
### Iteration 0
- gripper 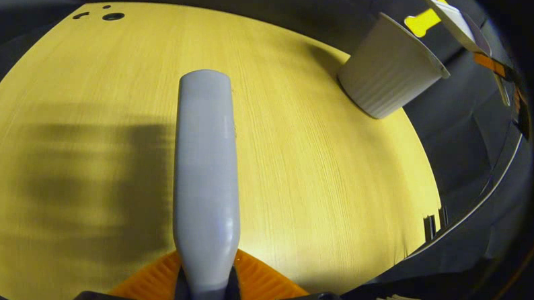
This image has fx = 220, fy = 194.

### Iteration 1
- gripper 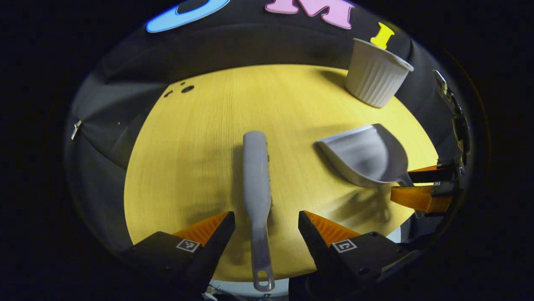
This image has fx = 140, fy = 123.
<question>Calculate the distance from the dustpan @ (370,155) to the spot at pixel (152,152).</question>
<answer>40.6 cm</answer>
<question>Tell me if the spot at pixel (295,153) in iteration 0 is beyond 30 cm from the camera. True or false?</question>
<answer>false</answer>
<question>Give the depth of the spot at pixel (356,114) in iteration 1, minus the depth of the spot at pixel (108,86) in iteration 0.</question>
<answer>8.2 cm</answer>
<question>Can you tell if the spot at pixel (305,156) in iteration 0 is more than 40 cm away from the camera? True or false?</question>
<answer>false</answer>
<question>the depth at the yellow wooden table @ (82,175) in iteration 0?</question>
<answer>11.8 cm</answer>
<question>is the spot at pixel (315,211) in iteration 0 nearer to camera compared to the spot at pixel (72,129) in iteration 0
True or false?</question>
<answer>false</answer>
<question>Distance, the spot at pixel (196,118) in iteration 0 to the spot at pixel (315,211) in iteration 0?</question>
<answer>15.8 cm</answer>
